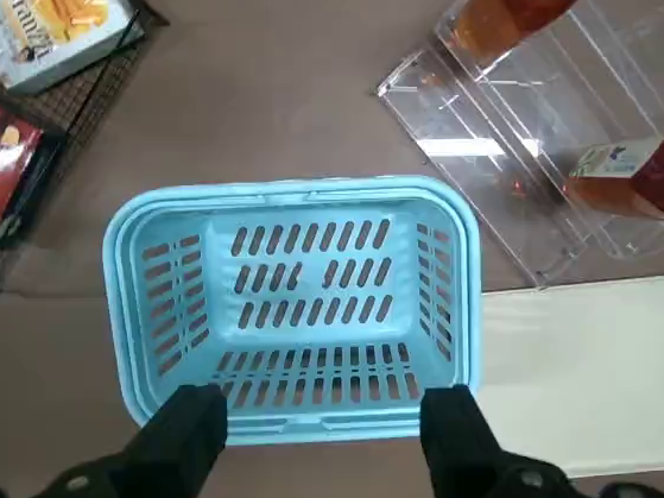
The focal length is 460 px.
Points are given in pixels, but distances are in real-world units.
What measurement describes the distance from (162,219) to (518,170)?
1.328 ft

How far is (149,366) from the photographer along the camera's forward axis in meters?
0.430

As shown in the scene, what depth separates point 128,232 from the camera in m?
0.401

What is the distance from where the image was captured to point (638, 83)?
52.4 cm

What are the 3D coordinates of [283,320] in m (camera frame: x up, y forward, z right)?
(-0.090, 0.584, -0.061)

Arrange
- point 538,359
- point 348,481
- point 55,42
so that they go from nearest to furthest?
point 55,42 → point 538,359 → point 348,481

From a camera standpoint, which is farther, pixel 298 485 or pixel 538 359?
pixel 298 485

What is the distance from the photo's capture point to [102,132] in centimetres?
56.3

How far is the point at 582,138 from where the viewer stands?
536 mm

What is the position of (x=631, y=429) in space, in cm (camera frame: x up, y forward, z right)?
(-24.0, 58.5, 39.7)

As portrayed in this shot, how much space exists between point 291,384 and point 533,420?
0.336 m

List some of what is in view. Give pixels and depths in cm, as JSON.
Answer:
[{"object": "empty shopping basket", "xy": [291, 307], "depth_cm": 58.1}]

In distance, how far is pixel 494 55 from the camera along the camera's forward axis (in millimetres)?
419

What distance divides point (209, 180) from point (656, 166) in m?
0.458

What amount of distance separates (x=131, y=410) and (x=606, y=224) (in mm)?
563

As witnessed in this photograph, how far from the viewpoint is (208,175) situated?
0.565 meters

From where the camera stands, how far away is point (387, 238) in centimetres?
56.3

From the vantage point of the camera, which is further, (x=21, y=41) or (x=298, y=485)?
(x=298, y=485)
